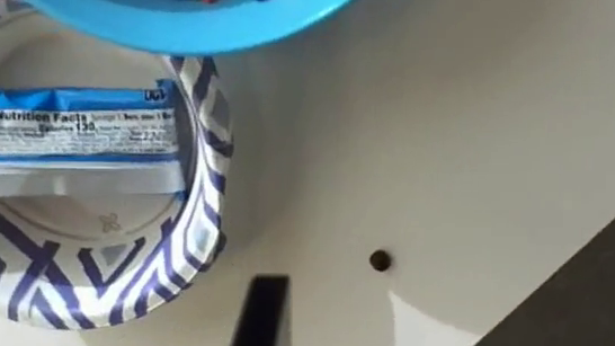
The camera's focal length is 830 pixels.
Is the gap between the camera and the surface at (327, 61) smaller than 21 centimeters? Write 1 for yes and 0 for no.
0
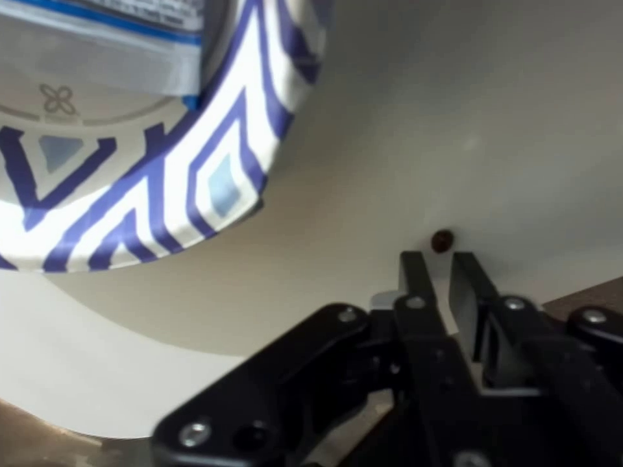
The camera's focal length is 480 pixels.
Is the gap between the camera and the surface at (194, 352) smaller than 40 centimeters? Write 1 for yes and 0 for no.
1
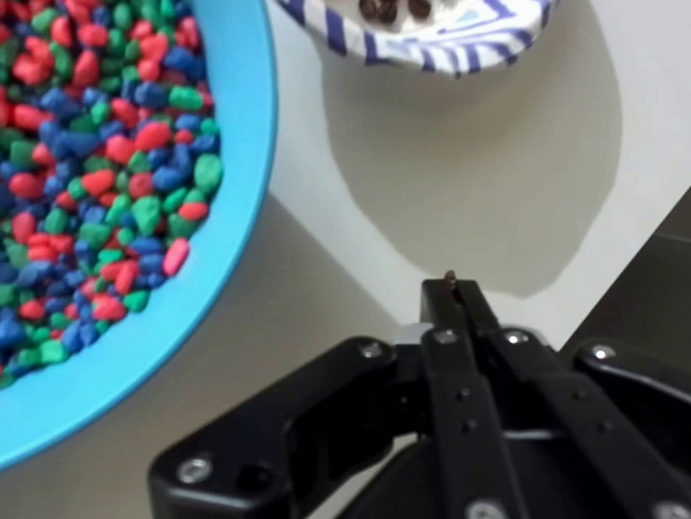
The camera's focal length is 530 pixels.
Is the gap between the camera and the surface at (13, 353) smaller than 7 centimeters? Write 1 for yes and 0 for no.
0
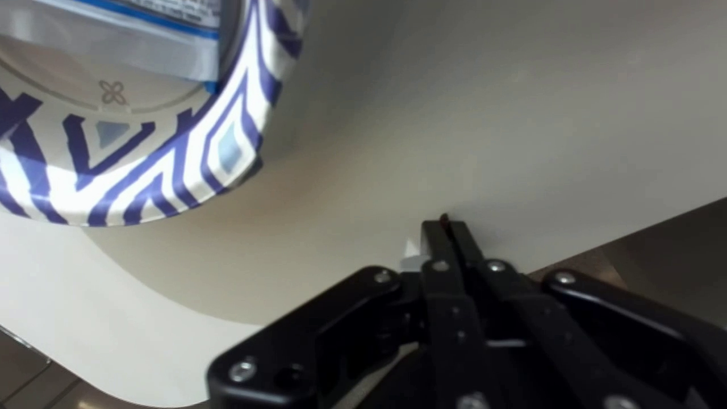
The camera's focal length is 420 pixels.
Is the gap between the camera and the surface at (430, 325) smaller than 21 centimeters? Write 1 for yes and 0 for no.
1
